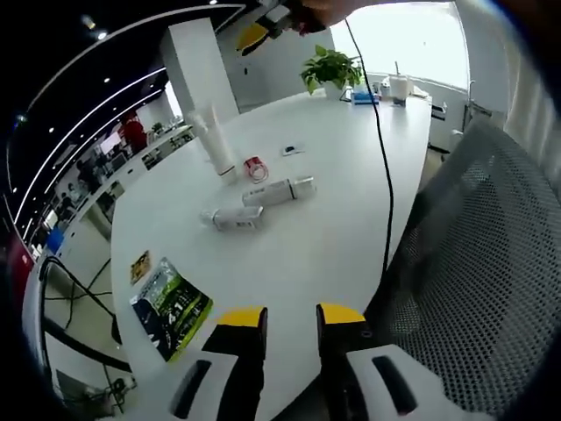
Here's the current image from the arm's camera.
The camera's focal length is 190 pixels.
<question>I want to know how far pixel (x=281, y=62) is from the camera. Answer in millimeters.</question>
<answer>2063 mm</answer>
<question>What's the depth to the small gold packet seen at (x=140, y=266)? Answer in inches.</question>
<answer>11 in</answer>
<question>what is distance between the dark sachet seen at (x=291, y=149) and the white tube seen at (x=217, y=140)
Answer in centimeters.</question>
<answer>19 cm</answer>
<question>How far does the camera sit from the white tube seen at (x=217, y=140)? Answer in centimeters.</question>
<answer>33 cm</answer>
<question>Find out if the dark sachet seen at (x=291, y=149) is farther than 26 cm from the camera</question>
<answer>yep</answer>
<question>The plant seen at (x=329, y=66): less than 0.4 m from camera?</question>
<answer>nope</answer>
